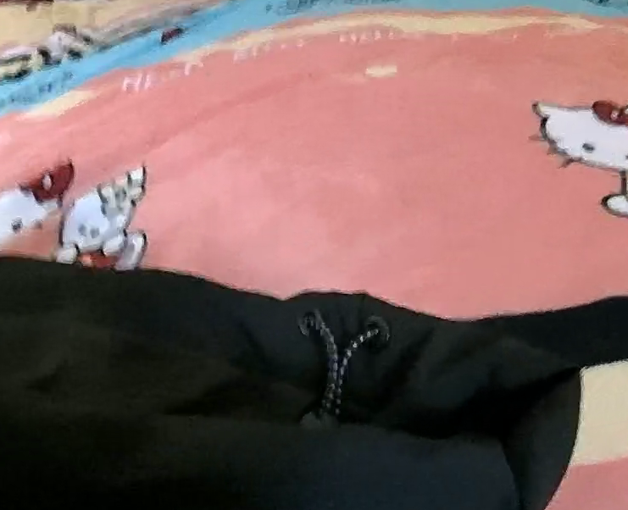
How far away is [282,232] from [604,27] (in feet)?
1.988

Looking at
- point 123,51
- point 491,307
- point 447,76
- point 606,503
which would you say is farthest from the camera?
point 123,51

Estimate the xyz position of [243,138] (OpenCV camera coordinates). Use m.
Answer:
(-0.055, -0.099, 0.429)

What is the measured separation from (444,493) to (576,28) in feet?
2.360

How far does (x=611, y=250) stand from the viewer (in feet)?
0.902

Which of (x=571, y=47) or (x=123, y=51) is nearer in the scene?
(x=571, y=47)

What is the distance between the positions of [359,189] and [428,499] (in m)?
0.276

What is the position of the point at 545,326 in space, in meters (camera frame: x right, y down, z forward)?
(0.113, 0.029, 0.237)

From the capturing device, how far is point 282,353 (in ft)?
0.408

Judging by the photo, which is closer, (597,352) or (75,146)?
(597,352)

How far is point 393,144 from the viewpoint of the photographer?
0.393 metres

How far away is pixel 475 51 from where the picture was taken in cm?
55.5

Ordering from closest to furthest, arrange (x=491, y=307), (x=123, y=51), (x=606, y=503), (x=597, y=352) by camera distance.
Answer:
1. (x=606, y=503)
2. (x=597, y=352)
3. (x=491, y=307)
4. (x=123, y=51)

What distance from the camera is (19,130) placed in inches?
23.17

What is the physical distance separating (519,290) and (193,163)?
0.266 m

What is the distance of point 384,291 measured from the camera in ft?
0.890

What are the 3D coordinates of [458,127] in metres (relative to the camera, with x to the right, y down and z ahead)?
(0.116, -0.107, 0.407)

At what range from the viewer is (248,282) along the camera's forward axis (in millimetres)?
294

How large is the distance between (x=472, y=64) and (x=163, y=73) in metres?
0.360

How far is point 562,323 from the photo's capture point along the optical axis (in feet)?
0.776

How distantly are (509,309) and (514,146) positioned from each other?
0.584 ft

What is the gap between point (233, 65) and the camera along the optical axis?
58.9 centimetres

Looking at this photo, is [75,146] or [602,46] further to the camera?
[602,46]
